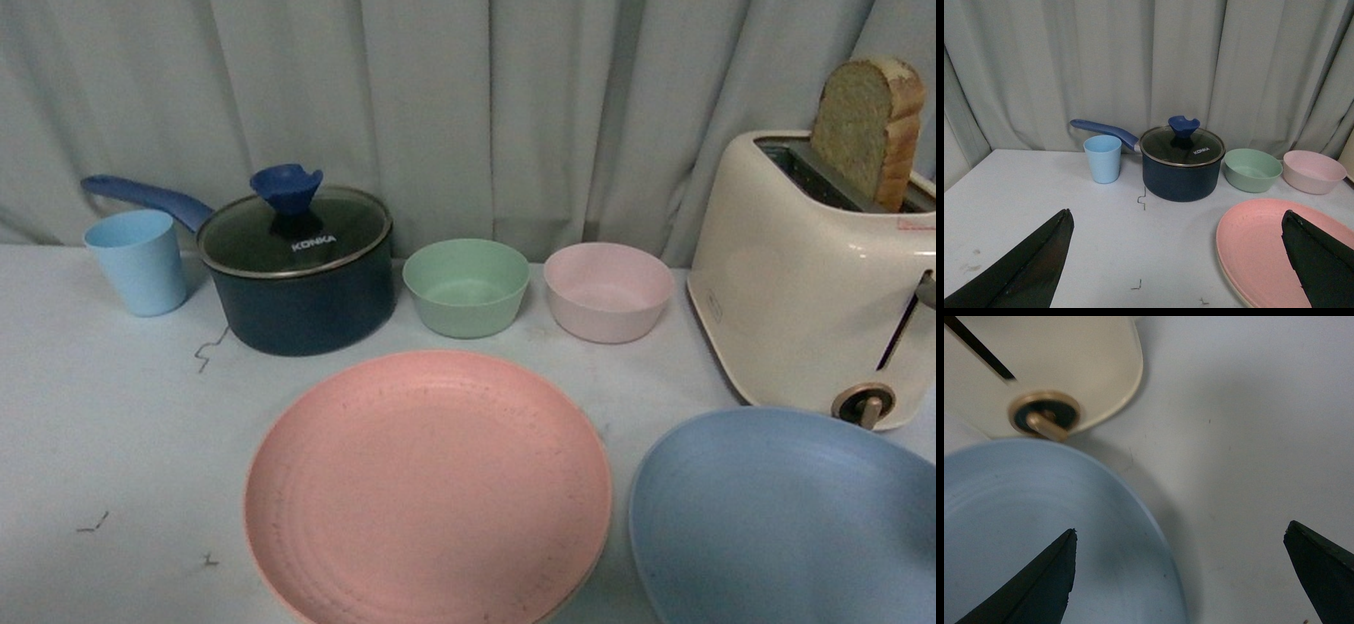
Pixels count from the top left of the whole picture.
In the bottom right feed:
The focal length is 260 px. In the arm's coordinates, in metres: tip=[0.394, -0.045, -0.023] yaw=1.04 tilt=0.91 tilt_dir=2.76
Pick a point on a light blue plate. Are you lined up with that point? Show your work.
Light blue plate: pixel (1022, 521)
Where the gripper would land if it went straight down: (1179, 546)
Error right in the image ≈ -0.105 m
Error up in the image ≈ 0.015 m
Image right, in the arm's axes = (cos(yaw), sin(yaw)) = (cos(1.04), sin(1.04)) = (0.506, 0.862)
Image up, in the arm's axes = (-sin(yaw), cos(yaw)) = (-0.862, 0.506)
Move = error right * image right + error up * image up = -0.105 * (0.506, 0.862) + 0.015 * (-0.862, 0.506) = (-0.066, -0.083) m
Target = tip + move = (0.394, -0.045) + (-0.066, -0.083) = (0.328, -0.128) m
Length of the move = sqrt((-0.066)^2 + (-0.083)^2) = 0.106 m
Lined up (within 0.02 m)? 0.106 >= 0.02, so no
